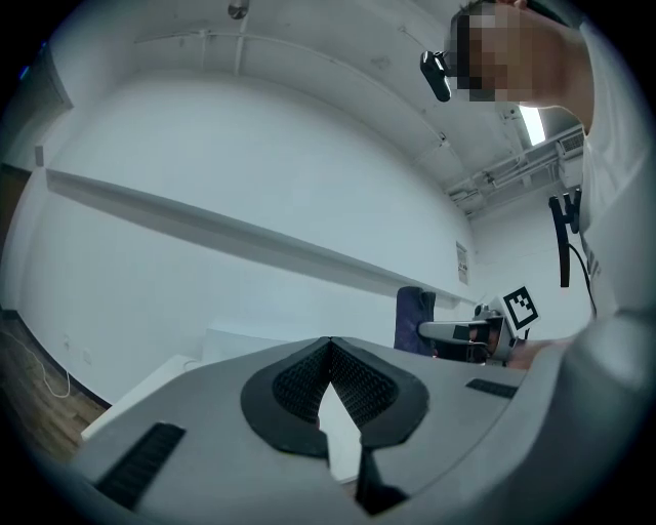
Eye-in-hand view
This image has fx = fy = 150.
Of point (327, 161) and point (213, 151), the shallower in depth is point (213, 151).
Of point (368, 153) and point (301, 256), the shallower in depth is point (301, 256).
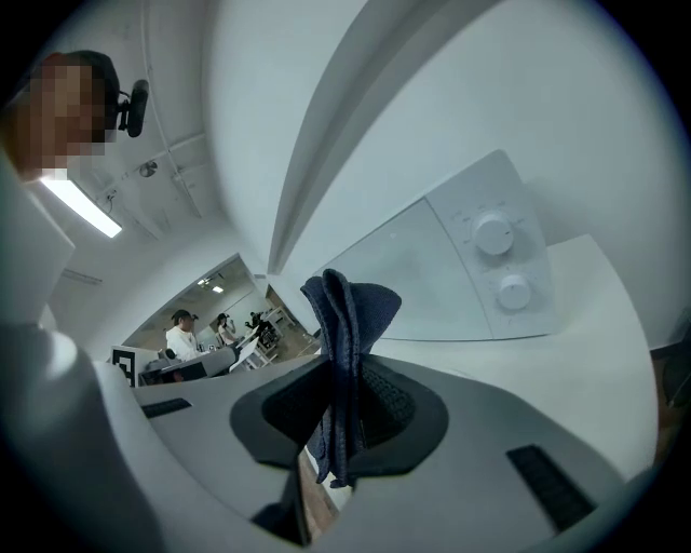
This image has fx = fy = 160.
Of point (460, 301) and point (236, 237), the shallower in depth is point (460, 301).
Of point (248, 258) and point (476, 313), the shallower in depth is point (476, 313).
